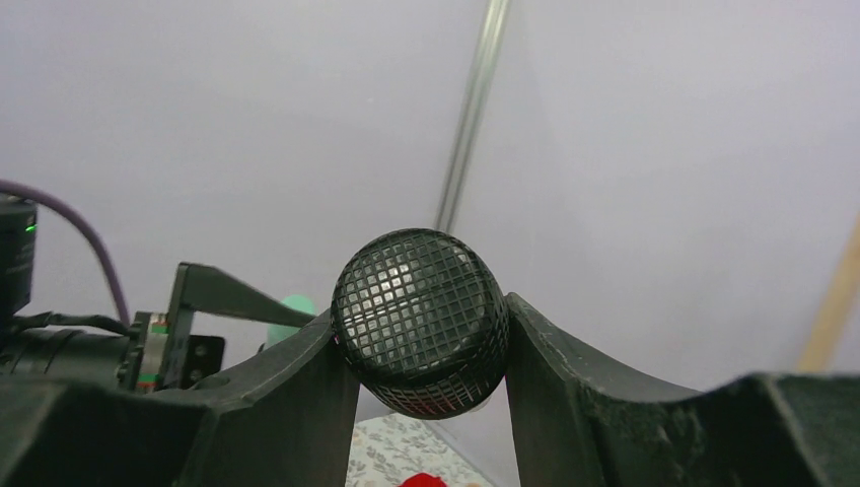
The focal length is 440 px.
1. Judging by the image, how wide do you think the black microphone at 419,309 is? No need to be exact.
Close to 4 cm.
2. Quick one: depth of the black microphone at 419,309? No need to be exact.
Somewhere near 11 cm.
